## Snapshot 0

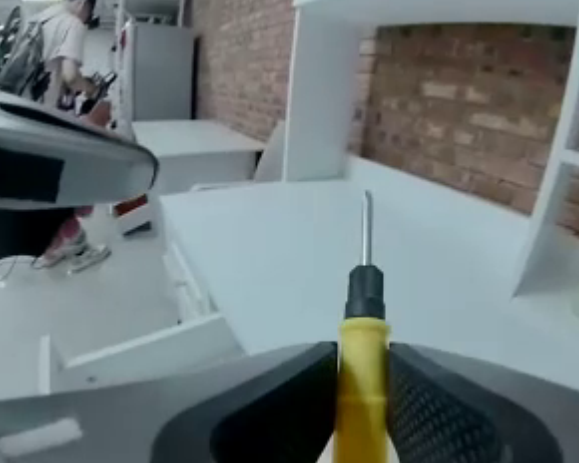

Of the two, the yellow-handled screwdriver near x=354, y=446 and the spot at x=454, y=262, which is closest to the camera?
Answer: the yellow-handled screwdriver near x=354, y=446
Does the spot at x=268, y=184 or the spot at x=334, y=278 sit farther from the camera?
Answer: the spot at x=268, y=184
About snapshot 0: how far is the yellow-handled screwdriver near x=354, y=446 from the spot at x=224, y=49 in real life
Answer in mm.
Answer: 2419 millimeters
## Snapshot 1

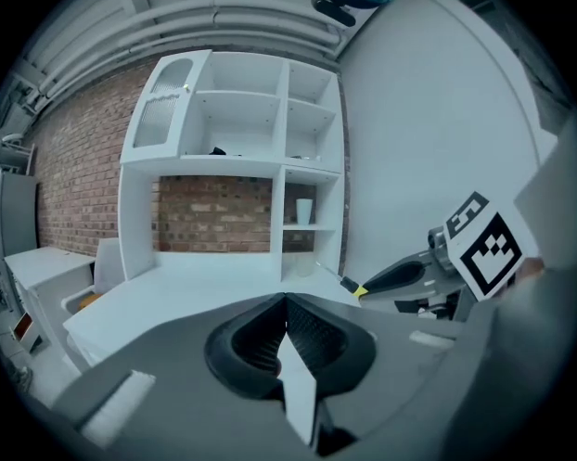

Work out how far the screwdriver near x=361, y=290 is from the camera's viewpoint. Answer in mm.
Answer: 179 millimeters
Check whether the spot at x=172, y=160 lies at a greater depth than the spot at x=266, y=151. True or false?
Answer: false
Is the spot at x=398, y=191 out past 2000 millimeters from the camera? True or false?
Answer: false
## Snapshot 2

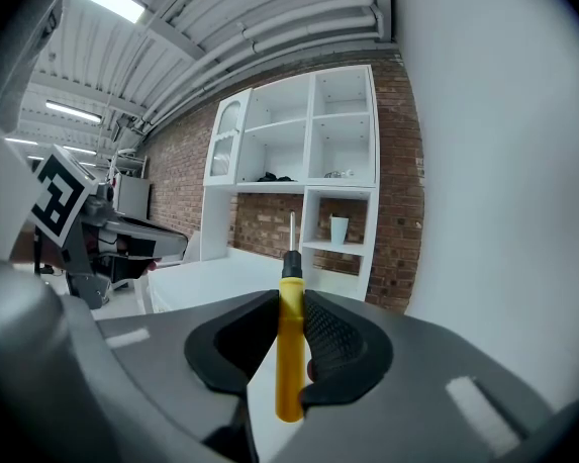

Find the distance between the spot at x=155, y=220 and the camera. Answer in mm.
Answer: 2010 millimeters
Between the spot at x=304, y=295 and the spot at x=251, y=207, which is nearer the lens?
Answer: the spot at x=304, y=295
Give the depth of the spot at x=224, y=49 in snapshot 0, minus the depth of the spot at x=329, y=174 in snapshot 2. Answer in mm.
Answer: 1295 millimeters
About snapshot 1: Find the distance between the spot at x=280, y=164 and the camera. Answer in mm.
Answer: 549 millimeters
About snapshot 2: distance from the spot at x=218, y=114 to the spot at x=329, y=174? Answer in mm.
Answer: 933 millimeters
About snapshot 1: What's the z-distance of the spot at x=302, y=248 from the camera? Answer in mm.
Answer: 977 millimeters
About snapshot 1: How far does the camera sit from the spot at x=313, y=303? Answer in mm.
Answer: 87 millimeters
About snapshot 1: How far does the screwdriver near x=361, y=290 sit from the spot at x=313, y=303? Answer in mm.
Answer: 132 millimeters
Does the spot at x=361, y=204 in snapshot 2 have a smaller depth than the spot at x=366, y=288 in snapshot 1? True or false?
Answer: false
